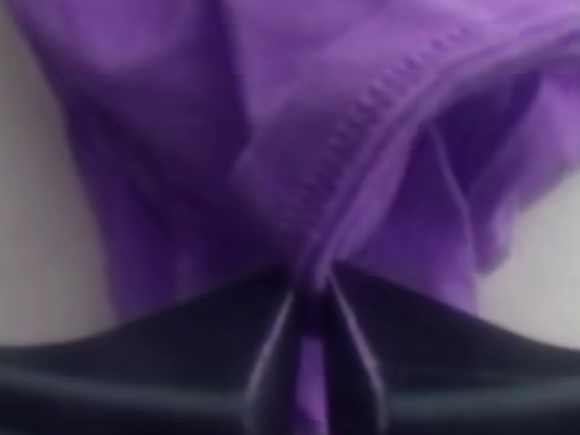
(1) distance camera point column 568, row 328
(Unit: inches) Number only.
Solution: 7.1
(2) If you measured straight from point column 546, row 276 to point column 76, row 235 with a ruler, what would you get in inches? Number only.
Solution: 7.0
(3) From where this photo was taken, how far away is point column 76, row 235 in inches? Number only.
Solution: 8.0
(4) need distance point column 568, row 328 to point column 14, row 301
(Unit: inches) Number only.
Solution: 8.6
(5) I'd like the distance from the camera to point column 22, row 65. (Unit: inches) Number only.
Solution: 8.0
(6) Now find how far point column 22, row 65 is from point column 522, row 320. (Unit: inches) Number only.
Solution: 8.8
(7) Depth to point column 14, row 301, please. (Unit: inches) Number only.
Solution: 8.1
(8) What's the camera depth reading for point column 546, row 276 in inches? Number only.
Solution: 7.2
